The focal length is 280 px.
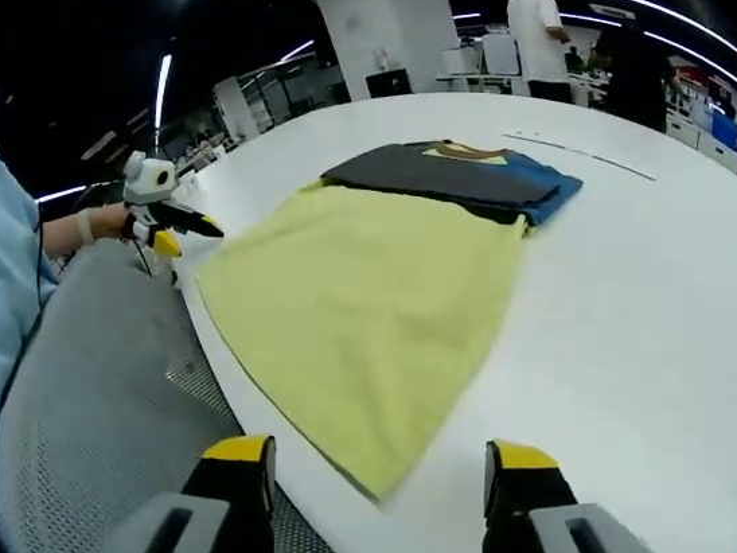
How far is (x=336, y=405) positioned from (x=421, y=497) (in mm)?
73

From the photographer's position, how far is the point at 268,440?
93mm

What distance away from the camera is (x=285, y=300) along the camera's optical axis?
0.782 feet

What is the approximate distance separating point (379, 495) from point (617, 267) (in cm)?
24.1

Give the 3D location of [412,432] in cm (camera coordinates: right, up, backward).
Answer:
(2.3, -8.0, -12.9)

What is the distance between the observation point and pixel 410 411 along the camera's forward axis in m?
0.14

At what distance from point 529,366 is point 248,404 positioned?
184 millimetres

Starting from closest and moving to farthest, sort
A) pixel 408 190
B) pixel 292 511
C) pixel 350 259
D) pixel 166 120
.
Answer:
pixel 292 511
pixel 350 259
pixel 408 190
pixel 166 120

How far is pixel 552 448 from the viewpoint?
0.327 feet

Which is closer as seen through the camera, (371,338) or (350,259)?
(371,338)

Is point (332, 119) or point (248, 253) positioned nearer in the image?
point (248, 253)

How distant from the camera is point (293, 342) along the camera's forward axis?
199 mm

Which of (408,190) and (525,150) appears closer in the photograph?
(408,190)

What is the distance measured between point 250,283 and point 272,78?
563.2 centimetres

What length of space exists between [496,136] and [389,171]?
249 millimetres

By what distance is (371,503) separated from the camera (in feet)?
0.35

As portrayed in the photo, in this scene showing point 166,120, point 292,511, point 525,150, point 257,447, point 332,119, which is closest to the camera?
point 257,447

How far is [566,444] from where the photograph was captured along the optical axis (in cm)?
9.8

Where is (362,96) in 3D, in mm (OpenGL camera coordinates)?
(-79, 2027, -2707)

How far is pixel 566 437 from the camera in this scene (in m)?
0.10

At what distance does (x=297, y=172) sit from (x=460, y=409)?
0.52 m

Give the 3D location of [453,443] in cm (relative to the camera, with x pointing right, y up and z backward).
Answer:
(4.3, -8.3, -12.0)

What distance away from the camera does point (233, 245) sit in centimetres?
36.5
